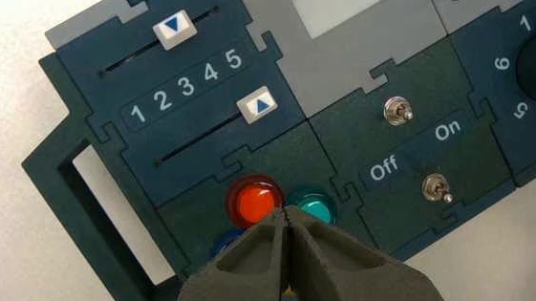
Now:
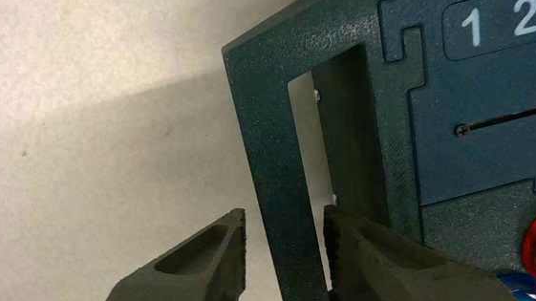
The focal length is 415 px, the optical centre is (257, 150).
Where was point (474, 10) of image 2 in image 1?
[134, 106]
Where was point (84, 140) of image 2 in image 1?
[13, 235]
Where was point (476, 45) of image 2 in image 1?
[143, 121]
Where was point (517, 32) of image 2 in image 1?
[162, 109]
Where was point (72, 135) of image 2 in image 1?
[4, 234]
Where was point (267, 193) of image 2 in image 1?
[72, 225]
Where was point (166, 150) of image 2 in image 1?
[67, 226]
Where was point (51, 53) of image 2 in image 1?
out of view
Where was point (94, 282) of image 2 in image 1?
out of view
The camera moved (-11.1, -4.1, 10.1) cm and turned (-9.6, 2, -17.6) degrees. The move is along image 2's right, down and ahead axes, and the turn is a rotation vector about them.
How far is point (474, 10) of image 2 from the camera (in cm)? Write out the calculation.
Match in image 1: (134, 106)
Lens distortion: small
Without the rotation = (134, 106) rotated by (9.6, -2, 17.6) degrees = (144, -6)
Parallax in x = 144 - 474 = -330 px
Pixels from centre = 144 - 257 = -113 px
Depth = (focal length * move right - pixels from centre * move ahead) / parallax = (415 * (-11.1) - (-113) * 10.1) / (-330) = (-4606.5 - (-1141.3)) / (-330) = -3465.2 / (-330) = 10.5 cm
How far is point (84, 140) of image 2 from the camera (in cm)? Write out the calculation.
Match in image 1: (13, 235)
Lens distortion: small
Without the rotation = (13, 235) rotated by (9.6, -2, 17.6) degrees = (-9, 86)
Parallax in x = -9 - 84 = -93 px
Pixels from centre = -9 - 257 = -266 px
Depth = (focal length * move right - pixels from centre * move ahead) / parallax = (415 * (-11.1) - (-266) * 10.1) / (-93) = (-4606.5 - (-2686.6)) / (-93) = -1919.9 / (-93) = 20.6 cm
